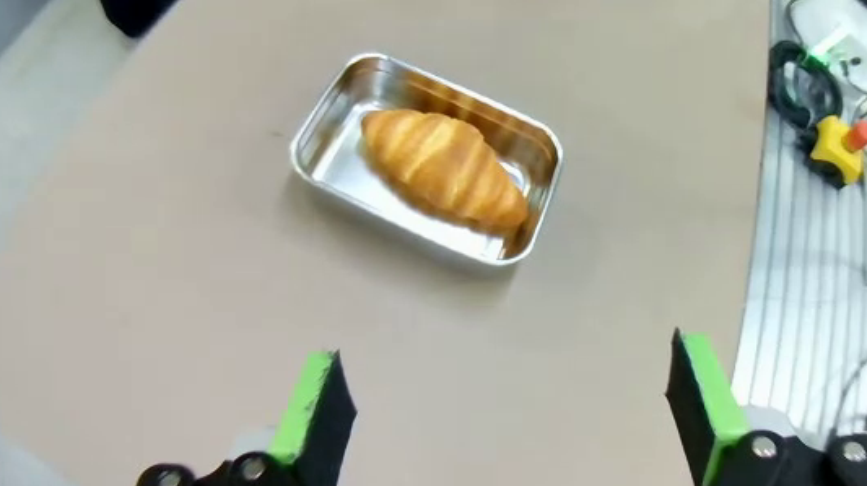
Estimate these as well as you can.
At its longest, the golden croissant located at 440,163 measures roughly 13cm.
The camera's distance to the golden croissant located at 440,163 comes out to 44cm.
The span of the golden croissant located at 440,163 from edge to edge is 7cm.
